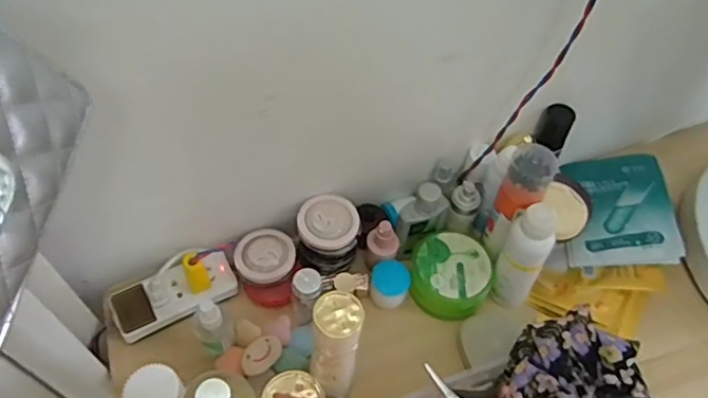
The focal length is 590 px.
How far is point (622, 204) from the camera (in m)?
0.783
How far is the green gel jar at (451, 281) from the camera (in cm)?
73.2
